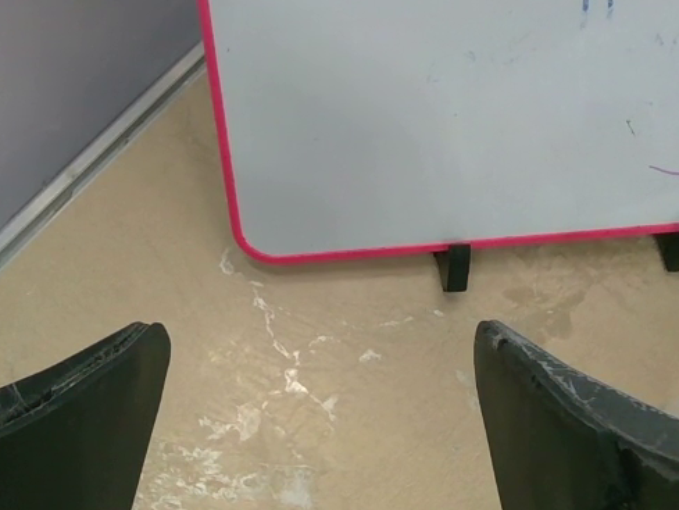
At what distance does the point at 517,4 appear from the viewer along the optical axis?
30.5cm

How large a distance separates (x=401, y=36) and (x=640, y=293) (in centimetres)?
23.0

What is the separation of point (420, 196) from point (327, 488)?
6.96 inches

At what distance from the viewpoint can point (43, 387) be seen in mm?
98

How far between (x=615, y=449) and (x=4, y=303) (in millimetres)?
387

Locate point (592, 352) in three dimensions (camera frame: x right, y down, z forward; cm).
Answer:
(16.0, 6.1, 37.5)

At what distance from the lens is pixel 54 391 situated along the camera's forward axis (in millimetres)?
96

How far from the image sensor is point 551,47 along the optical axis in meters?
0.315

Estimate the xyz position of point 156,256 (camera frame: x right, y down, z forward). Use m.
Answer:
(-0.118, 0.001, 0.387)

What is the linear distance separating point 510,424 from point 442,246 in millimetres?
253

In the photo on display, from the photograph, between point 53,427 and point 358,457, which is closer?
point 53,427

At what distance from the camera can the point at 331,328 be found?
37.5 cm

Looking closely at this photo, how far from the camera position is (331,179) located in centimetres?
34.4

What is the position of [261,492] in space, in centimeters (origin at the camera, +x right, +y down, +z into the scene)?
(-4.4, 13.5, 34.5)

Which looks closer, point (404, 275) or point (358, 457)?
point (358, 457)

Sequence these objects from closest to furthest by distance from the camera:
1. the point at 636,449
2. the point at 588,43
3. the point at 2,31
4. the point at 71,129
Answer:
the point at 636,449 < the point at 588,43 < the point at 2,31 < the point at 71,129

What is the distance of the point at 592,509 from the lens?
0.080m

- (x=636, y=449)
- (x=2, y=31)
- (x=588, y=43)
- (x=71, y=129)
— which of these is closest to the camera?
(x=636, y=449)

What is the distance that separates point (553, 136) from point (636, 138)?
5.0 centimetres

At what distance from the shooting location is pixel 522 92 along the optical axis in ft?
1.066

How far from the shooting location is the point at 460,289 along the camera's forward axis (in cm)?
36.6

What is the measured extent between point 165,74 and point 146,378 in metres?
0.374

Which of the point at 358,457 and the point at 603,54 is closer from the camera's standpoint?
the point at 603,54
